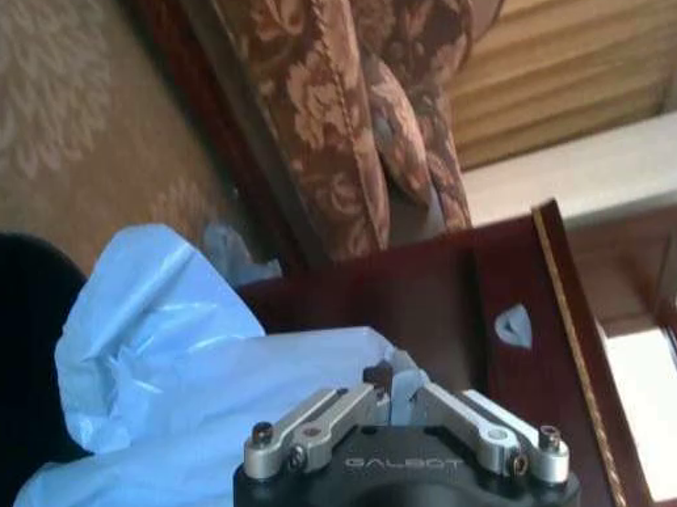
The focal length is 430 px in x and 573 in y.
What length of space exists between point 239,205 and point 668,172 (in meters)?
2.737

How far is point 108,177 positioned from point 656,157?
10.366 feet

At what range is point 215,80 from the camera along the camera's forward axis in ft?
3.296

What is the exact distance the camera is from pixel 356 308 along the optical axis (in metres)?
0.817

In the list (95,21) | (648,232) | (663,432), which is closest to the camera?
(95,21)

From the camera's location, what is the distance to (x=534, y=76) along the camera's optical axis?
3.044m

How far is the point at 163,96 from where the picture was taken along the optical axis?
105.9 cm

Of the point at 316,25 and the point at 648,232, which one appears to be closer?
the point at 316,25

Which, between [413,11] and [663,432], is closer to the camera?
[413,11]

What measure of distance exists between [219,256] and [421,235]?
2.158ft

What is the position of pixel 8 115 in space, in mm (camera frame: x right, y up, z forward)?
(-496, 157, 675)

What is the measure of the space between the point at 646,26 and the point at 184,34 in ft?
10.551

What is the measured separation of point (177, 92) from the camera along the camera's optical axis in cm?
111.8

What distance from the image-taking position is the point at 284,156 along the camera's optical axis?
1.030m

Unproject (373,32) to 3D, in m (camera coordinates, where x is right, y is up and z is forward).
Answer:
(0.129, 0.610, 1.541)

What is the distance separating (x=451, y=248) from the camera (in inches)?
32.58

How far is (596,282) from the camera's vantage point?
272.3 cm

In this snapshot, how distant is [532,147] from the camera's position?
3.466 metres

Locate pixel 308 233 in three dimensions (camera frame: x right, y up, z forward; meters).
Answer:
(-0.090, 0.048, 1.365)

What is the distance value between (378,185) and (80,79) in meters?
0.731

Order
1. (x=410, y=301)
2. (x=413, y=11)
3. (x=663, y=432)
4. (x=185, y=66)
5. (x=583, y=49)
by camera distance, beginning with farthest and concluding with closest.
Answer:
(x=583, y=49) → (x=663, y=432) → (x=413, y=11) → (x=185, y=66) → (x=410, y=301)

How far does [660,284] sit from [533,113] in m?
1.293

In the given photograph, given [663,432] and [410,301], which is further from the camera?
[663,432]
